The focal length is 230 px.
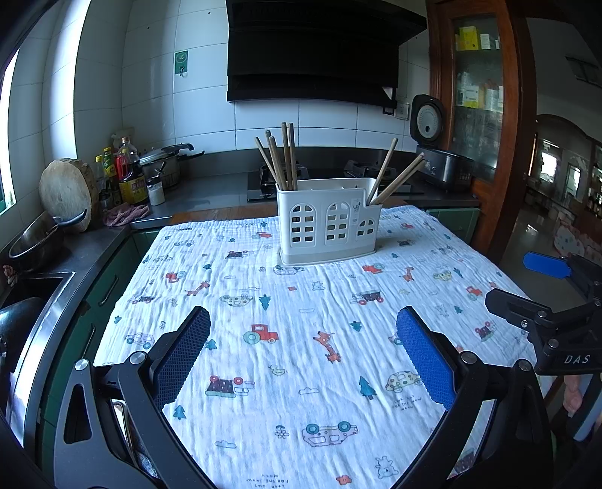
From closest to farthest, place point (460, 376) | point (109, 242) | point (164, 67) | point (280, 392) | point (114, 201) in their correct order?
point (460, 376) → point (280, 392) → point (109, 242) → point (114, 201) → point (164, 67)

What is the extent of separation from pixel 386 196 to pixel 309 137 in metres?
0.91

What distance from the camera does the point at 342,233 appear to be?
422mm

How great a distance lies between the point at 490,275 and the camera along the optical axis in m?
0.39

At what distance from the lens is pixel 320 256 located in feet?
1.43

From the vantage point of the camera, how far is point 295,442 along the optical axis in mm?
166

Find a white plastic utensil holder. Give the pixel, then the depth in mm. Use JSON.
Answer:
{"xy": [327, 222], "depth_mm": 403}

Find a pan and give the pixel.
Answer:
[38,240]

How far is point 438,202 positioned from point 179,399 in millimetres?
1074

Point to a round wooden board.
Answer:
(67, 192)

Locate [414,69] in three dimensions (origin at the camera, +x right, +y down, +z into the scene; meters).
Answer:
(0.692, -1.084, 1.024)

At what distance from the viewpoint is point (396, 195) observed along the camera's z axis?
879 millimetres

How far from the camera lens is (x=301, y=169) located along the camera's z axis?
956mm

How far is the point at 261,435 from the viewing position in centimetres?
17.2

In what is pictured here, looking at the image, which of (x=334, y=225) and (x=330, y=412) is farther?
(x=334, y=225)

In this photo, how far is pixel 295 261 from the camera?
436 mm

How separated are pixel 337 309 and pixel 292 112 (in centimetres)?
108.1

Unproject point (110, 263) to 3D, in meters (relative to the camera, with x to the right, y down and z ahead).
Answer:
(-0.582, 0.062, 0.515)

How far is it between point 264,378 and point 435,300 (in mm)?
294

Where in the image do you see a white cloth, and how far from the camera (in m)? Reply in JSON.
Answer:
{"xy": [301, 338], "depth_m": 0.289}
